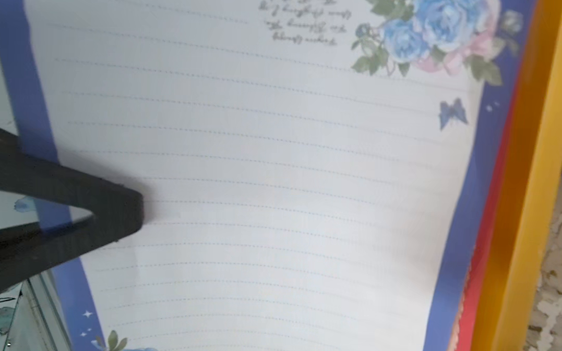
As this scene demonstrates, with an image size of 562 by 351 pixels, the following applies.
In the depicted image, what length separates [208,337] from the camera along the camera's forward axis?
0.502 ft

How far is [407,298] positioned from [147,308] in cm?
10.1

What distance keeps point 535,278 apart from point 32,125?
154 mm

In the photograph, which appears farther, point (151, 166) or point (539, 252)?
point (151, 166)

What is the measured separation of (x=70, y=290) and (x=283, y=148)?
8.7cm

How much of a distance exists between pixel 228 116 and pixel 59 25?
0.052 m

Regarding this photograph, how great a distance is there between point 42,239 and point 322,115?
94mm

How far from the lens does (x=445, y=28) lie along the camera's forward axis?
4.13 inches

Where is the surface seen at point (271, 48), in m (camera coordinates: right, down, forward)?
(-0.001, -0.037, 0.121)

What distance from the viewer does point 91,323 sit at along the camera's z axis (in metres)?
0.144

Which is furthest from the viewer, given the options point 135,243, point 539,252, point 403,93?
point 135,243

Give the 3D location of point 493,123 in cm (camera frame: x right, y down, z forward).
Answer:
(7.0, -1.6, 10.6)

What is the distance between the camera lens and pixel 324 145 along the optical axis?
123 millimetres

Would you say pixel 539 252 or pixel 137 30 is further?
pixel 137 30

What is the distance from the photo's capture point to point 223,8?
0.121 meters

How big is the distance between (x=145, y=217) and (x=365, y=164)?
0.079 meters

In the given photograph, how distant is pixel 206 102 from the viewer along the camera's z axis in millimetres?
126

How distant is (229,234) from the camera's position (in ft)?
0.453

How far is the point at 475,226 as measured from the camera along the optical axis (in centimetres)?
11.2

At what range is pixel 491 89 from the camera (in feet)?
0.342

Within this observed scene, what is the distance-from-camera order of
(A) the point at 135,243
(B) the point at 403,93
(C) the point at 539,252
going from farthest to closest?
1. (A) the point at 135,243
2. (B) the point at 403,93
3. (C) the point at 539,252

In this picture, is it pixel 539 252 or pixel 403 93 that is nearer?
pixel 539 252

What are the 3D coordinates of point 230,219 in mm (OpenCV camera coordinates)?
(-17, 16, 137)
